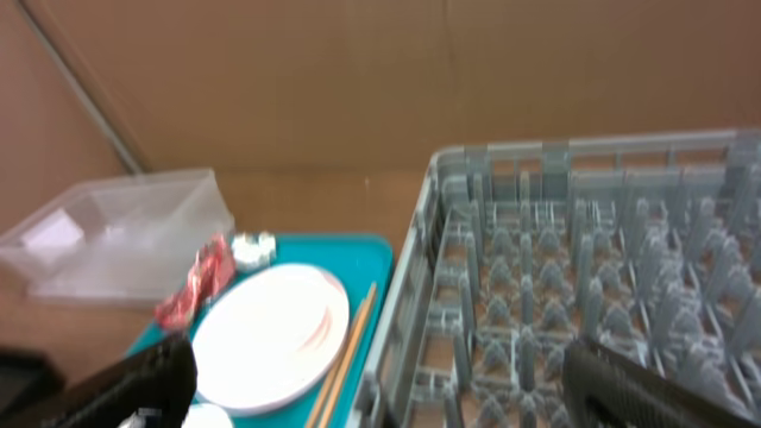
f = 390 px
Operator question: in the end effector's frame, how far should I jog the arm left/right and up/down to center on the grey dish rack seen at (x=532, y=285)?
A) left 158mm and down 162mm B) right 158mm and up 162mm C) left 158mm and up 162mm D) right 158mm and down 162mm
D) right 158mm and down 162mm
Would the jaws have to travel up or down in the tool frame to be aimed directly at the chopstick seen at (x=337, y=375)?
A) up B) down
B) down
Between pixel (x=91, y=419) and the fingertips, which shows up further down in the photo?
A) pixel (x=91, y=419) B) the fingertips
A) pixel (x=91, y=419)
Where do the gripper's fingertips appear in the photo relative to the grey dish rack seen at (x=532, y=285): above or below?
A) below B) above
A) below
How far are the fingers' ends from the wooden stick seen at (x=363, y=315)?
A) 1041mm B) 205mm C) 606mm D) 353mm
D) 353mm
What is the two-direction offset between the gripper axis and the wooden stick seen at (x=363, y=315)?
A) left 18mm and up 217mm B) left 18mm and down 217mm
B) left 18mm and down 217mm
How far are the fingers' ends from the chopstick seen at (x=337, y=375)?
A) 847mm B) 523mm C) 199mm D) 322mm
D) 322mm
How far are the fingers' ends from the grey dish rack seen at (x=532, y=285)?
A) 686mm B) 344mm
B) 344mm
